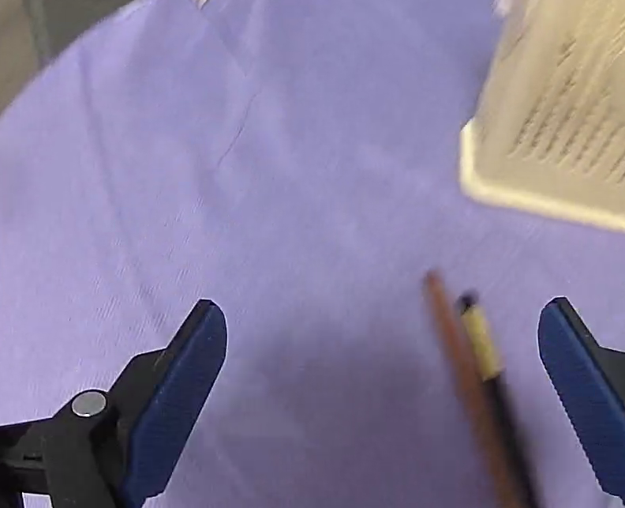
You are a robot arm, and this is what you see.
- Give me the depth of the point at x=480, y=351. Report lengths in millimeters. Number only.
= 198
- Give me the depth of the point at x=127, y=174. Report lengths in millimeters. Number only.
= 236
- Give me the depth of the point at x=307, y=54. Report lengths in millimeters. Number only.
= 302
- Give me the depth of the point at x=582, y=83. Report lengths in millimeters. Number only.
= 177
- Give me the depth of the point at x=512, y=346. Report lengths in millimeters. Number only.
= 201
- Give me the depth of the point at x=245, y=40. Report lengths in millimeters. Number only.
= 305
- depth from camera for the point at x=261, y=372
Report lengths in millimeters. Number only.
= 189
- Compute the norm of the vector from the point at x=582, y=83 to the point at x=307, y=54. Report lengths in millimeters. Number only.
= 185
